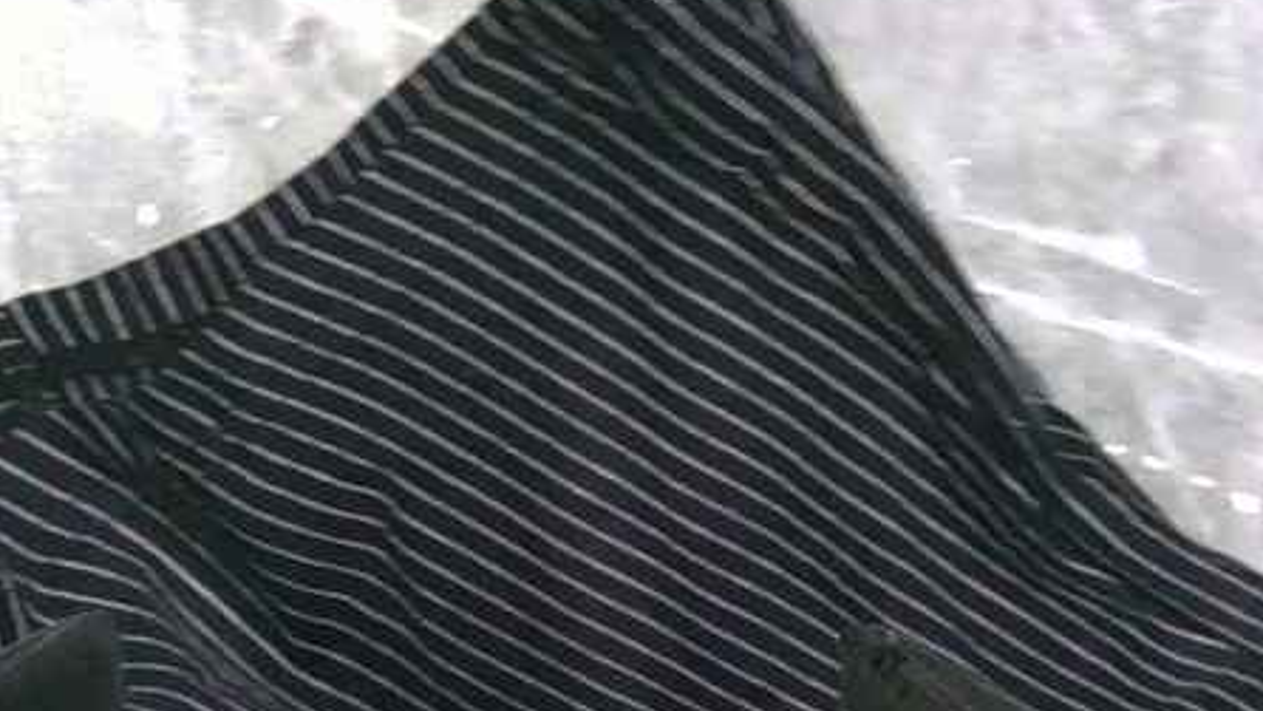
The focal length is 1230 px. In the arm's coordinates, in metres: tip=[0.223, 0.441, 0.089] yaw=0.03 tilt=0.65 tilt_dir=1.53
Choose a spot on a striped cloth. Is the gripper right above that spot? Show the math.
Striped cloth: at (491, 451)
Going straight down, the gripper lands at: (467, 518)
Gap right in the picture: about 0.004 m
Gap up in the picture: about 0.012 m
Picture right, in the arm's axes = (cos(yaw), sin(yaw)) = (cos(0.03), sin(0.03)) = (1.000, 0.030)
Picture up, in the arm's axes = (-sin(yaw), cos(yaw)) = (-0.030, 1.000)
Move = gap right * picture right + gap up * picture up = 0.004 * (1.000, 0.030) + 0.012 * (-0.030, 1.000) = (0.004, 0.012) m
Goal = tip + move = (0.223, 0.441) + (0.004, 0.012) = (0.227, 0.453) m
Distance to move = sqrt(0.004^2 + 0.012^2) = 0.013 m
Lined up (within 0.02 m)? 0.013 < 0.02, so yes
